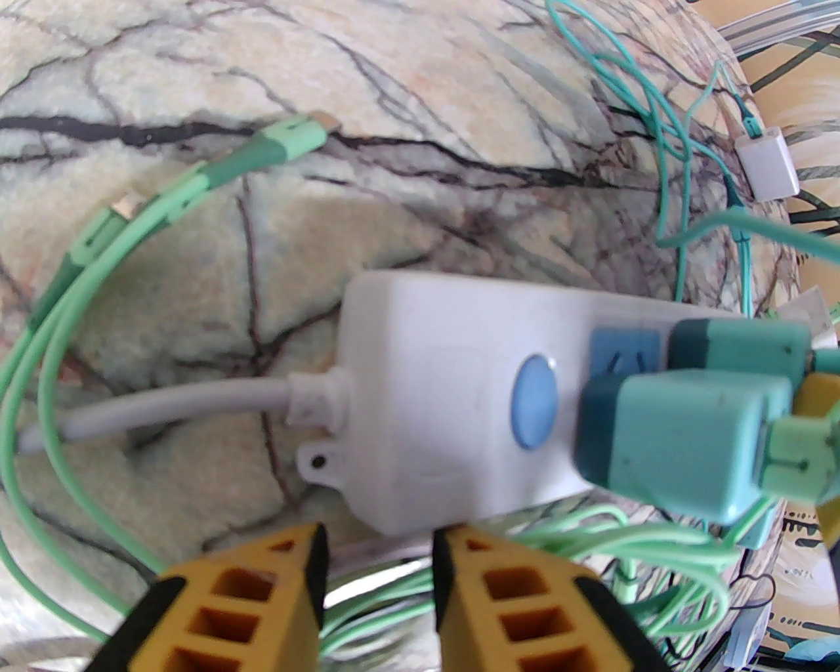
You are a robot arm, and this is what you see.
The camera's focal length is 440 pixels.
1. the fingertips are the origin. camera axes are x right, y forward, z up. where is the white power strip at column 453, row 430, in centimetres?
1.8, -1.3, 2.6
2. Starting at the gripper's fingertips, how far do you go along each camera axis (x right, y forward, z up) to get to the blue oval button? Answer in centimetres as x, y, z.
3.7, -0.6, 3.0
